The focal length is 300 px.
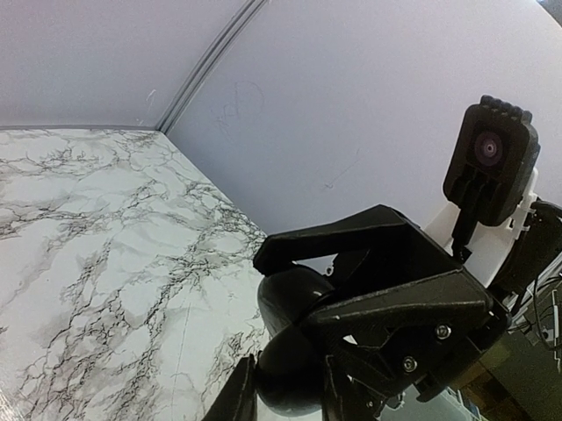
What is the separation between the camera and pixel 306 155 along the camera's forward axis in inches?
26.91

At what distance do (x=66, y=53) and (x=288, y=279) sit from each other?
54.4 centimetres

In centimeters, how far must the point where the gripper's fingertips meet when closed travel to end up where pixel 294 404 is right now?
1.3

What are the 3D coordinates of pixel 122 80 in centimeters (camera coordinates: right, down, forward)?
(-34.9, -29.0, 51.9)

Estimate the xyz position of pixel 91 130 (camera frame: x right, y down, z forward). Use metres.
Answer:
(-0.397, -0.176, 0.499)

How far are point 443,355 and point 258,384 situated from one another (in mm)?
81

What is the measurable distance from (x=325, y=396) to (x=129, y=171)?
0.537m

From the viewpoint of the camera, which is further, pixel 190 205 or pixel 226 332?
pixel 190 205

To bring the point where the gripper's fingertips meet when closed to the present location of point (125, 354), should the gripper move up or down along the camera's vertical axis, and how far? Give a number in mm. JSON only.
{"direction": "down", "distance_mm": 92}

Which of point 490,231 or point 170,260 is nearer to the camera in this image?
point 490,231

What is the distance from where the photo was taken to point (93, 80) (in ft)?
1.485

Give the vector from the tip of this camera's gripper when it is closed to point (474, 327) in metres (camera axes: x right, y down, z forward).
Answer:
(0.081, -0.005, 0.012)

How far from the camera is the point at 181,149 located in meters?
0.776

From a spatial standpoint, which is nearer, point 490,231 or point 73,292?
point 490,231

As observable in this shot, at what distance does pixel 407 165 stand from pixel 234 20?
55.9 cm

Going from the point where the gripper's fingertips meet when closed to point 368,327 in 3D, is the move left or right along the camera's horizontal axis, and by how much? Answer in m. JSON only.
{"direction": "right", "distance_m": 0.025}

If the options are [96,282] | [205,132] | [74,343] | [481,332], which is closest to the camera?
[481,332]

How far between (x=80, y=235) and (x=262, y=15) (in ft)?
2.167

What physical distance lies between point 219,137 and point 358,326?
0.721 meters

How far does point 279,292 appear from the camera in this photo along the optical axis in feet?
0.337

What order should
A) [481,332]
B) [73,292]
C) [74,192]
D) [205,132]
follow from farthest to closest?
[205,132] → [74,192] → [73,292] → [481,332]

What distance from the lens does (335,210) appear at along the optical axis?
2.260 ft

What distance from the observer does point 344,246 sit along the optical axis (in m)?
0.128

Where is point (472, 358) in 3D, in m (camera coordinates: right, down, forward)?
(0.085, 0.065, 0.107)

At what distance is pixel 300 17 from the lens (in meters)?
0.618

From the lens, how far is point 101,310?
275 mm

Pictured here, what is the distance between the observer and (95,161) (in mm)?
445
